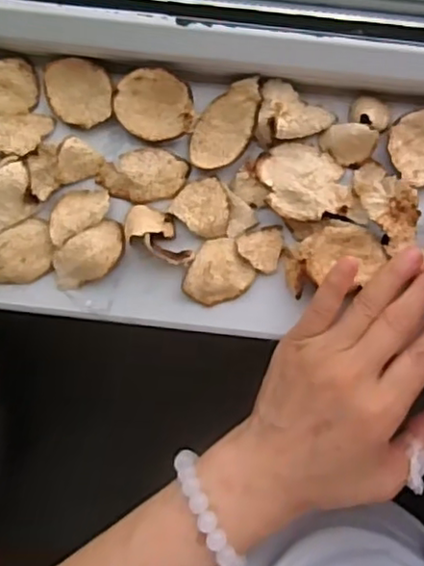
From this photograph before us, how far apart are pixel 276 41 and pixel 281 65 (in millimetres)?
16

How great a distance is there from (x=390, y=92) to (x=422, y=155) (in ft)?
0.143

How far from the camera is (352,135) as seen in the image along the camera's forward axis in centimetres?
35.9

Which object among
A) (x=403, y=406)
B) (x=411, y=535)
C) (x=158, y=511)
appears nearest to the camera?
(x=403, y=406)

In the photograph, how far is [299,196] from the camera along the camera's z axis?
0.364 meters

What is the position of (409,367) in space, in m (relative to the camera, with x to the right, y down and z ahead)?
(0.104, 0.043, 0.335)

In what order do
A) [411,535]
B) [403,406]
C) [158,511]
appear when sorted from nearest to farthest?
[403,406] < [158,511] < [411,535]

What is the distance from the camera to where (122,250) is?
0.386m

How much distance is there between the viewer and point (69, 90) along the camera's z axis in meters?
0.394

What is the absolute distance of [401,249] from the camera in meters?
0.357

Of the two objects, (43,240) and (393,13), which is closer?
(393,13)

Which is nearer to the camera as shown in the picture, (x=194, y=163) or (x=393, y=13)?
(x=393, y=13)

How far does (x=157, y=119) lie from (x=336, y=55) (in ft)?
0.392

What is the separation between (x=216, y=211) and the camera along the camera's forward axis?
0.377 m

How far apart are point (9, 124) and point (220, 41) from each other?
0.142m

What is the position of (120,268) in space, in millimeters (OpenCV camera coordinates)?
(-54, -11, 388)

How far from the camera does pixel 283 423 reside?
358 mm

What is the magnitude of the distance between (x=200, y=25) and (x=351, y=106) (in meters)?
0.105

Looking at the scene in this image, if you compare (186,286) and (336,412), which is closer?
(336,412)

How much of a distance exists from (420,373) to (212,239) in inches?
5.50

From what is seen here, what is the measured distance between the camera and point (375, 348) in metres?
0.336

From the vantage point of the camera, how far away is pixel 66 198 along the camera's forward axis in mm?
392

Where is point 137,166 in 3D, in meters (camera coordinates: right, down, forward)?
(-0.045, -0.072, 0.382)
